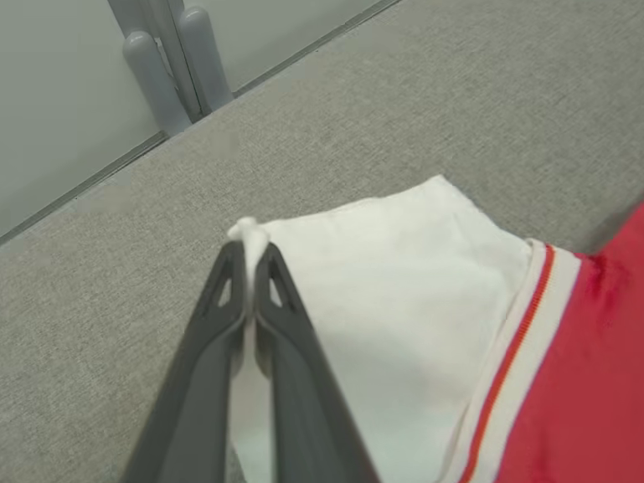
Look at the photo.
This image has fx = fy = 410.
Prompt: What's farther from the viewpoint: the surface at (371, 260) or the surface at (61, 18)?
Response: the surface at (61, 18)

Prompt: What's farther from the viewpoint: the surface at (580, 380) or the surface at (111, 153)?
Response: the surface at (111, 153)

Prompt: What's farther from the viewpoint: the surface at (628, 182) or the surface at (636, 264)?
Response: the surface at (628, 182)

Prompt: Need depth of the surface at (424, 387) from the camera.
Response: approx. 16.0 cm

Prompt: Any idea how far the surface at (580, 380) is from the surface at (371, 260)?
Response: approx. 8.5 cm

Prompt: Can you measure the surface at (424, 387) to the surface at (111, 153)?
Response: approx. 53.4 cm

Prompt: How much is the distance from the surface at (636, 264) to the surface at (61, 18)?
Response: approx. 48.1 cm

